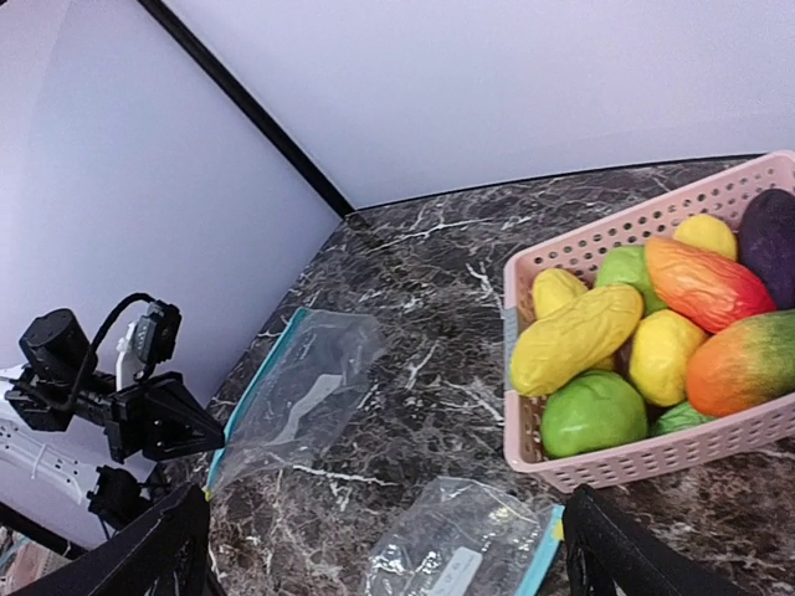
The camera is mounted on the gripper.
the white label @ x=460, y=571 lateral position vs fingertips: 5 cm right
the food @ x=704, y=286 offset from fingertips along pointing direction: 15 cm
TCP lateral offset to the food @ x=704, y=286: 21 cm right
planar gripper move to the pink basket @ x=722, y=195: 29 cm right, 5 cm up
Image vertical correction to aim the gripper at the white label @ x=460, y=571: down
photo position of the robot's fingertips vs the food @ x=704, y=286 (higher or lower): lower
